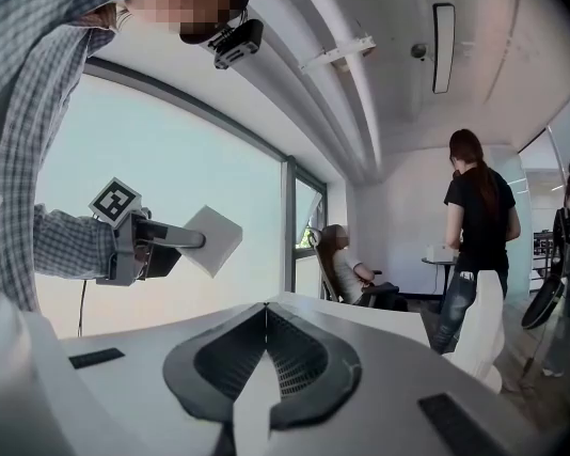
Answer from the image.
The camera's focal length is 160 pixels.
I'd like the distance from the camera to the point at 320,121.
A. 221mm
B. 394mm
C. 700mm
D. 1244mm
D. 1244mm
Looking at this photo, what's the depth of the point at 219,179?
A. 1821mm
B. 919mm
B. 919mm
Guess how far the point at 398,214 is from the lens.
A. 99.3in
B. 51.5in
A. 99.3in
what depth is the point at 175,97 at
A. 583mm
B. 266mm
A. 583mm
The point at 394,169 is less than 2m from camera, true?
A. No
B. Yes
A. No
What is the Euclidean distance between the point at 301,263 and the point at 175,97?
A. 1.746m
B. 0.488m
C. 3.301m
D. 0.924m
A. 1.746m
